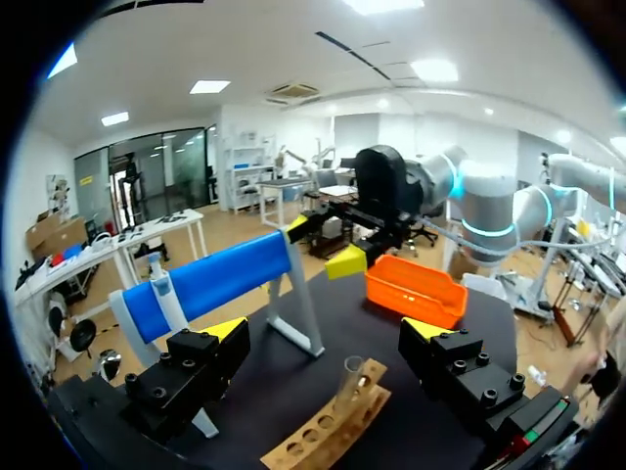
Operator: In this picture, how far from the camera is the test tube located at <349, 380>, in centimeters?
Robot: About 18 centimeters
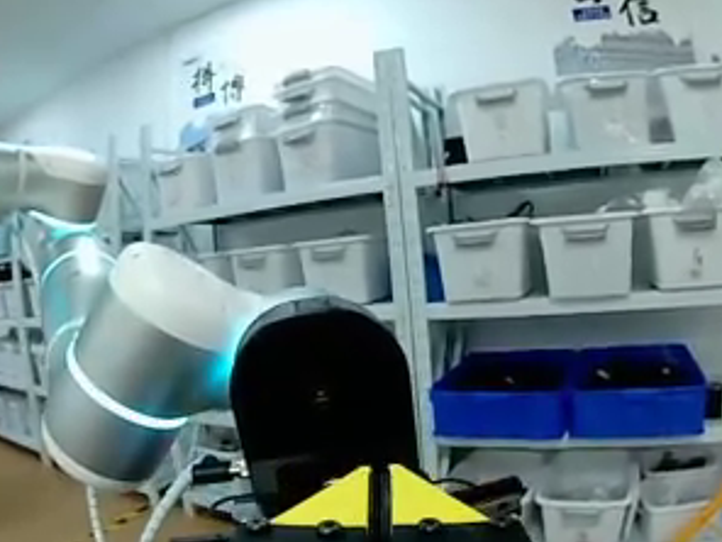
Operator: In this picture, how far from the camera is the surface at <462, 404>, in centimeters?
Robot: About 148 centimeters
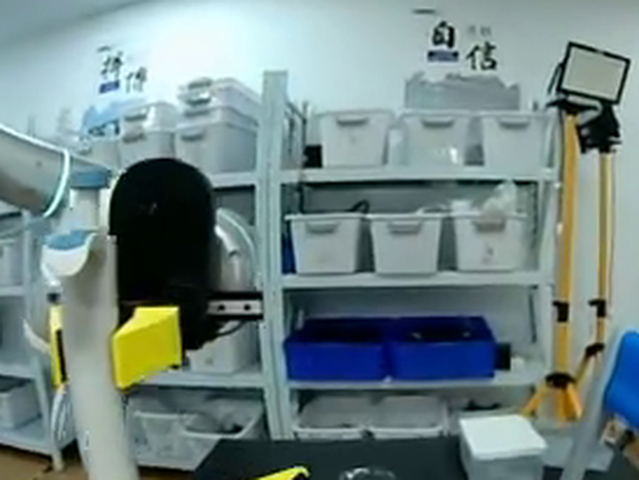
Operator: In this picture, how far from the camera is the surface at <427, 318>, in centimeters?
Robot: About 241 centimeters
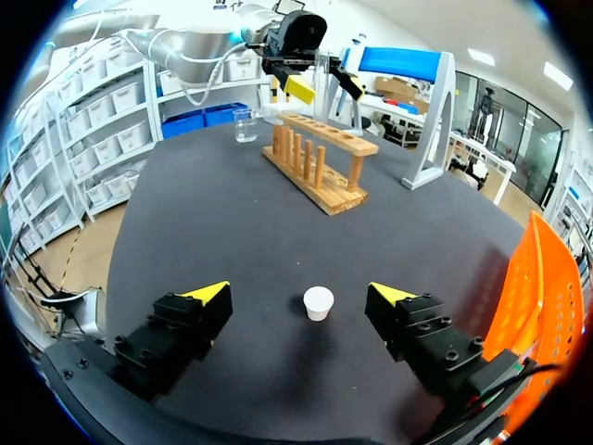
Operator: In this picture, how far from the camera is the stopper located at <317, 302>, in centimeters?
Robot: About 13 centimeters
